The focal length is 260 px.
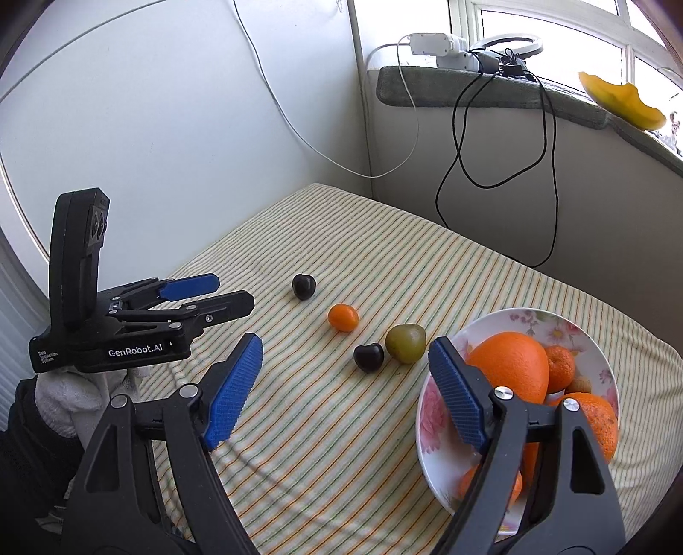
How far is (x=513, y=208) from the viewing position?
383 millimetres

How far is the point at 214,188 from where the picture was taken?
0.342 metres

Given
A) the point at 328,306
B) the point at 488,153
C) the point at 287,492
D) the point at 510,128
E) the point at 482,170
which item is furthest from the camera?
the point at 482,170

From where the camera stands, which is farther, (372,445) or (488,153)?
(488,153)

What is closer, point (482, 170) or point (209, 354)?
point (209, 354)

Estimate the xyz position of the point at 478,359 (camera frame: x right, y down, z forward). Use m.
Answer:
(0.083, 0.054, 0.138)

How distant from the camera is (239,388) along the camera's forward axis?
8.6 centimetres

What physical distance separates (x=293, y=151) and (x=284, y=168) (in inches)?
1.38

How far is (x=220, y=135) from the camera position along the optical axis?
12.24 inches

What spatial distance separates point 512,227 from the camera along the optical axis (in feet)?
1.333

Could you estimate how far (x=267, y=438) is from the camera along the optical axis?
0.166 meters

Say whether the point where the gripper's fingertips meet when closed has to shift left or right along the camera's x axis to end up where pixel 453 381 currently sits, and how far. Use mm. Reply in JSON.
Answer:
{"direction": "right", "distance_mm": 40}

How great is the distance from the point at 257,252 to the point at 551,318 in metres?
0.340

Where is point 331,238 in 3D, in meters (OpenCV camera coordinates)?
(-0.015, -0.039, 0.328)

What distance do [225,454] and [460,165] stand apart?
0.514 m

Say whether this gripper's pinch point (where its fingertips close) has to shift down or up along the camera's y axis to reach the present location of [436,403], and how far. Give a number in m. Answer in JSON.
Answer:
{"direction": "down", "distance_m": 0.052}

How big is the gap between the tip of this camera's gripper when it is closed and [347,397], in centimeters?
8.5

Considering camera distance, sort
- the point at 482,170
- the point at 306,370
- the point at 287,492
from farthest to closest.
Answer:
the point at 482,170 > the point at 306,370 > the point at 287,492

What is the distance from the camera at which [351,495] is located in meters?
0.129

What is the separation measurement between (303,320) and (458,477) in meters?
0.193

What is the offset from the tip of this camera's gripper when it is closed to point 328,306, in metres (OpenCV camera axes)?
(-0.015, 0.000, 0.128)

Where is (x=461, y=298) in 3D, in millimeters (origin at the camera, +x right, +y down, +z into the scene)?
(115, 28, 237)

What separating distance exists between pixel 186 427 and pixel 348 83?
555mm

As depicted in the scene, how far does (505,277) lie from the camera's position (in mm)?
244

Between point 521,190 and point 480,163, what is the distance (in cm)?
8.5

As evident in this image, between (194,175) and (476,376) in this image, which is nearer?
(476,376)

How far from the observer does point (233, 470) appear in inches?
5.67
